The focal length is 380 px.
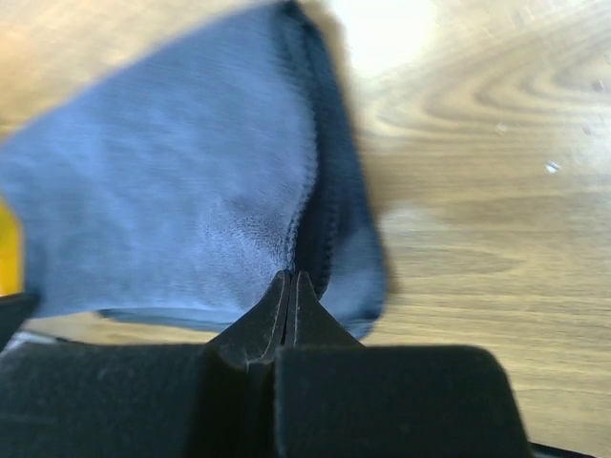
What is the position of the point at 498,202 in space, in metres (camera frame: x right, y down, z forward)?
(0.082, -0.012, 0.160)

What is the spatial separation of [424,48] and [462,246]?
0.09 metres

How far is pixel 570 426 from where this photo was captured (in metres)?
0.19

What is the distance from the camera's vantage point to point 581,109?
5.28 inches

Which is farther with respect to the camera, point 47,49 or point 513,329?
point 47,49

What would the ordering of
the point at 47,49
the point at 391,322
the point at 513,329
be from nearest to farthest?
the point at 513,329 < the point at 391,322 < the point at 47,49

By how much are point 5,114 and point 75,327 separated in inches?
9.20

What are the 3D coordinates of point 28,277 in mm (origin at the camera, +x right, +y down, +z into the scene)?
(-234, 39, 310)

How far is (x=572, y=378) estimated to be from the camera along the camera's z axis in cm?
17.8

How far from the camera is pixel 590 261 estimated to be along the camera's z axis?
0.15 meters

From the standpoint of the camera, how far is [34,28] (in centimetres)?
24.6

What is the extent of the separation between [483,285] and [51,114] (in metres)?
0.29

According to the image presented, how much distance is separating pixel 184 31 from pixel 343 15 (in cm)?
8.9

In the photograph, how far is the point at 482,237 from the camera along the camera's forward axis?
0.17 m

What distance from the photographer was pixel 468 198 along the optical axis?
0.17m

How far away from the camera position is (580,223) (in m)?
0.15

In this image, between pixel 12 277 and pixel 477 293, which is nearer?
pixel 477 293

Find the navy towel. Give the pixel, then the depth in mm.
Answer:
(173, 191), 237 mm
